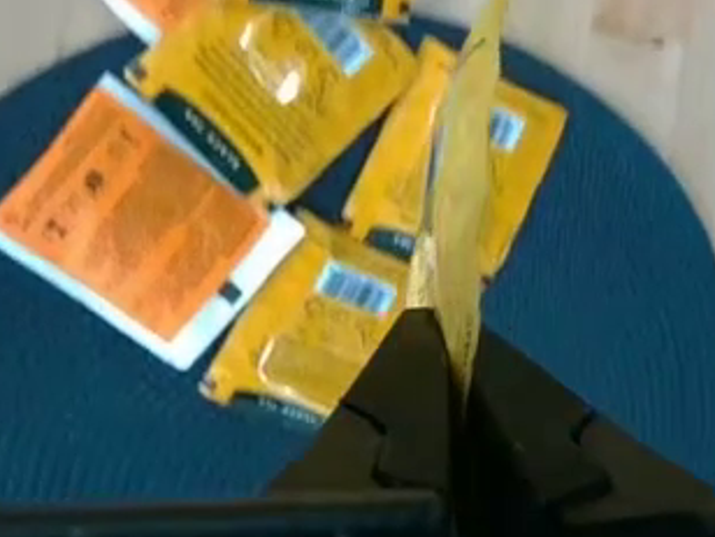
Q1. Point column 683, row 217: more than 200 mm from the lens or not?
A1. Yep

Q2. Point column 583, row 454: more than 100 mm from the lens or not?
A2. Nope

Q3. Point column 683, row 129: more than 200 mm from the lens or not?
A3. Yep

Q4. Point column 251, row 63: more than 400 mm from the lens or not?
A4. Nope

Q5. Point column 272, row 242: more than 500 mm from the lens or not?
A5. Nope

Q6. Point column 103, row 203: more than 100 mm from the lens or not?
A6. Yep

